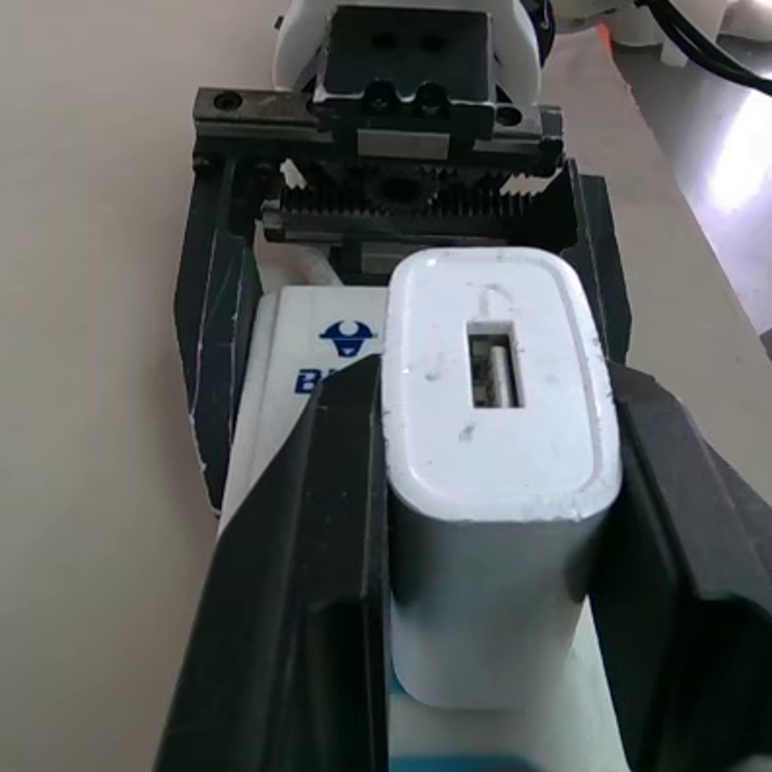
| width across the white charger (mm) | 22 |
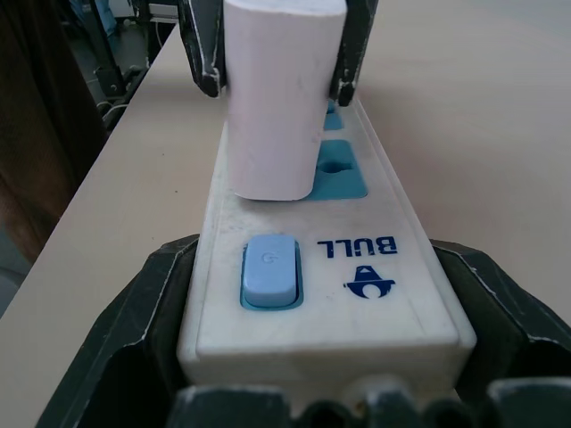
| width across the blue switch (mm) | 12 |
